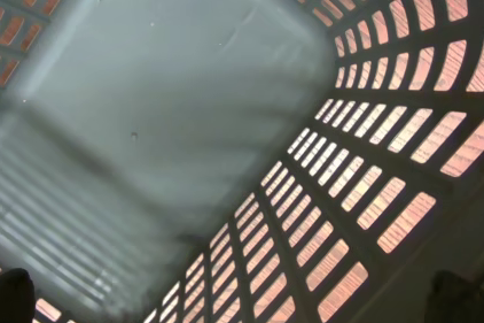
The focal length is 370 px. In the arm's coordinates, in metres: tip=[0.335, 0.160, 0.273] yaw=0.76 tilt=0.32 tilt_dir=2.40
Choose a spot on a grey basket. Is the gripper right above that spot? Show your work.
Grey basket: at (432, 158)
Where the gripper would land: (228, 157)
Gap right in the picture ≈ 0.084 m
Gap up in the picture ≈ 0.028 m
Picture right, in the arm's axes = (cos(yaw), sin(yaw)) = (cos(0.76), sin(0.76)) = (0.725, 0.689)
Picture up, in the arm's axes = (-sin(yaw), cos(yaw)) = (-0.689, 0.725)
Move = gap right × picture right + gap up × picture up = 0.084 × (0.725, 0.689) + 0.028 × (-0.689, 0.725) = (0.042, 0.078) m
Goal = tip + move = (0.335, 0.160) + (0.042, 0.078) = (0.377, 0.238) m
Distance to move = √(0.042² + 0.078²) = 0.089 m
Lined up (within 0.02 m)? 0.089 ≥ 0.02, so no
